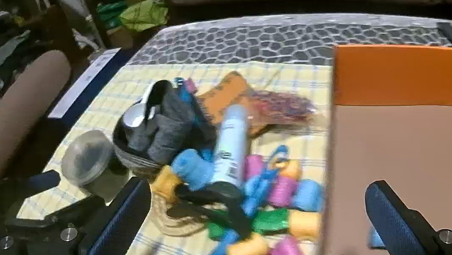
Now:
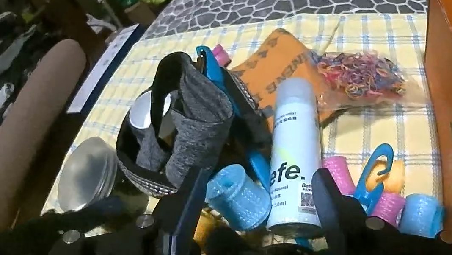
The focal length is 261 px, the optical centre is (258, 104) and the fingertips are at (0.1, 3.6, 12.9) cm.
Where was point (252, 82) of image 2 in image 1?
[210, 106]
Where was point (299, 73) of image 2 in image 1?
[241, 102]
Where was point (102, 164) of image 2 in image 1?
[98, 151]
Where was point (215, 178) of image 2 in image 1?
[178, 156]
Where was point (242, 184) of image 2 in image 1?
[195, 160]
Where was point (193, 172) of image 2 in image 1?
[166, 150]
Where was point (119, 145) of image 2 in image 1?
[116, 135]
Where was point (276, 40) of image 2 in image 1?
[231, 79]
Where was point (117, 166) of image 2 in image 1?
[111, 151]
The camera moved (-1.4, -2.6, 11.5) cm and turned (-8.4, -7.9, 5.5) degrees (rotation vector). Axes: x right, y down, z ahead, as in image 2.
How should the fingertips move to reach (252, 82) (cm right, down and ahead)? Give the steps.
Match in image 1: (210, 106)
Lens distortion: too large to triangulate
Depth by eye ≈ 26.8 cm
Right of the camera = (x − centre x) × depth / focal length = (252 − 258) × 26.8 / 261 = -0.6 cm
Down from the camera = (y − centre y) × depth / focal length = (82 − 104) × 26.8 / 261 = -2.3 cm
From the fingertips = (right, down, depth) − fingertips = (-0.6, -2.3, 26.8) − (0.1, 3.6, 12.9) = (-0.7, -5.9, 13.9) cm
If I closed now, would that point be between the fingertips? no
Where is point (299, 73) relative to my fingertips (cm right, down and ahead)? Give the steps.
Match in image 1: (241, 102)
Lens distortion: small
With the camera's turn undone = (241, 102) rotated by (8.4, 7.9, -5.5) degrees = (275, 63)
Disparity in x = 275 − 299 = -24 px
Pixels from centre = 275 − 258 = 17 px
Depth = (focal length × move right − pixels from centre × move ahead) / disparity = (261 × (-1.4) − 17 × 11.5) / (-24) = (-365.4 − 195.5) / (-24) = -560.9 / (-24) = 23.4 cm
Right of the camera = (x − centre x) × depth / focal length = (299 − 258) × 23.4 / 261 = 3.7 cm
Down from the camera = (y − centre y) × depth / focal length = (73 − 104) × 23.4 / 261 = -2.8 cm
From the fingertips = (right, down, depth) − fingertips = (3.7, -2.8, 23.4) − (0.1, 3.6, 12.9) = (3.6, -6.4, 10.5) cm
If I closed now, would that point be between the fingertips? no
